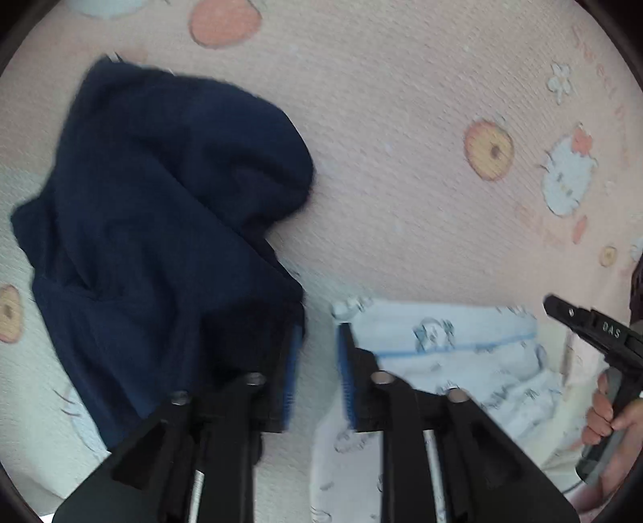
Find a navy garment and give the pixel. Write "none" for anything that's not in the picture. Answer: (160, 224)
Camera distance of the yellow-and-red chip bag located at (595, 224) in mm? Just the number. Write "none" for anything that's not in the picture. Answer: none
